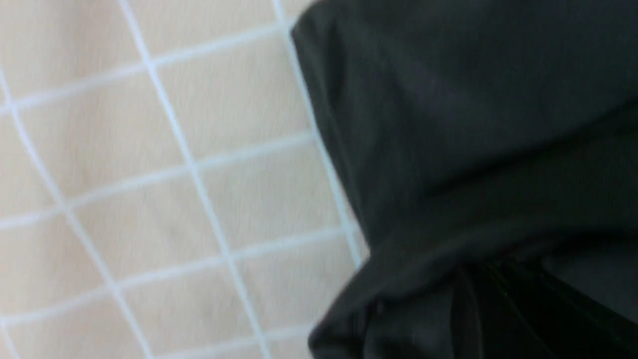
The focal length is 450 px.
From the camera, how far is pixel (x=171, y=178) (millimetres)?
163 mm
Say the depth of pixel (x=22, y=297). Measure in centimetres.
17.6 cm
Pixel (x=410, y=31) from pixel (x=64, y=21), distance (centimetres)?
11.0 cm
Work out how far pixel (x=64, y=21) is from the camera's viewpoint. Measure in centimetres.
14.5 cm
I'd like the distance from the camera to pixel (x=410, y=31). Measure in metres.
0.130 m
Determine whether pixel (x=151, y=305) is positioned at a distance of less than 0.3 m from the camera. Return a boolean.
true
